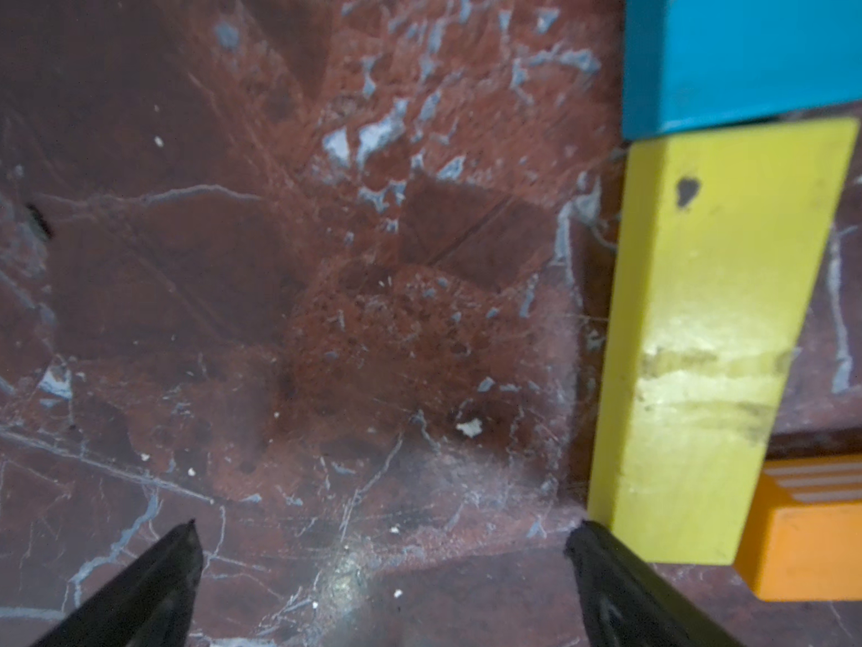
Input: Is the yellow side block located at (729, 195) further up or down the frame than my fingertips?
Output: The yellow side block located at (729, 195) is further up in the frame.
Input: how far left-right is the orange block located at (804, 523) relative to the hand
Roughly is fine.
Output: Should be 0.09 metres right.
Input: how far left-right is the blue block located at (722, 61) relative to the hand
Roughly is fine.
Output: Should be 0.05 metres right.
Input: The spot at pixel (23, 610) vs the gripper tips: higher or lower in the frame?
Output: In the frame, the spot at pixel (23, 610) appears lower than the gripper tips.
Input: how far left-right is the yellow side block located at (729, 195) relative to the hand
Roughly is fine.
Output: Should be 0.06 metres right.
